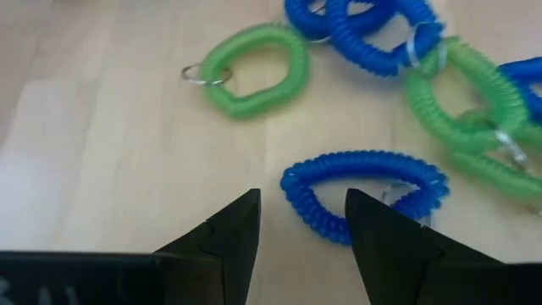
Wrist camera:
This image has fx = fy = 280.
distance from the spot at <170, 234> to the single green keychain seen at <255, 71>? Measure in inches. A rough figure will do.
3 in
which one closer to camera, the spot at <106, 251> or the spot at <36, 69>?
The spot at <106, 251>
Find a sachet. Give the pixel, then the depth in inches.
No sachet in view
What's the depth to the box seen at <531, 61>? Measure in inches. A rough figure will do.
Not in view
